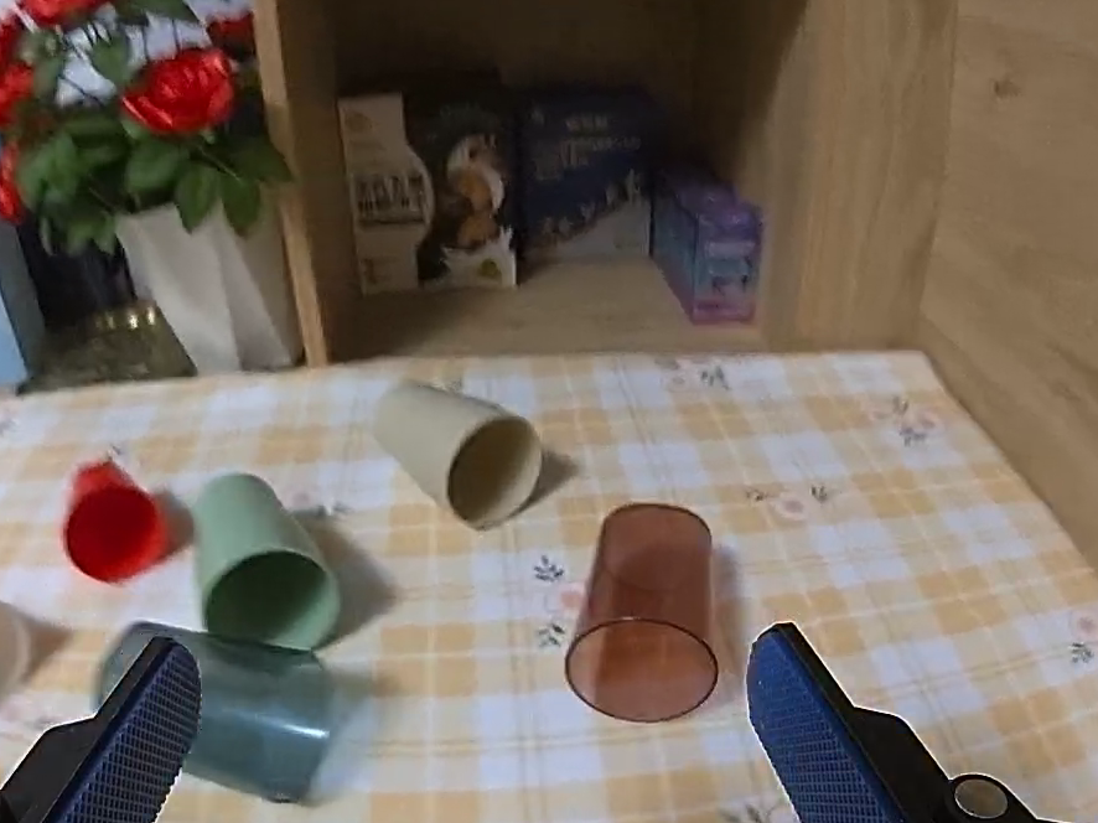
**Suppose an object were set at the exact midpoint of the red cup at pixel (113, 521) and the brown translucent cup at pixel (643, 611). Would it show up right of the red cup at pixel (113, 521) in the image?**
yes

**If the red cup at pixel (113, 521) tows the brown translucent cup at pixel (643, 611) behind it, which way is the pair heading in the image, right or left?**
left

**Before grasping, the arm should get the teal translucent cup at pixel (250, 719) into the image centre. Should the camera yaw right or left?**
left

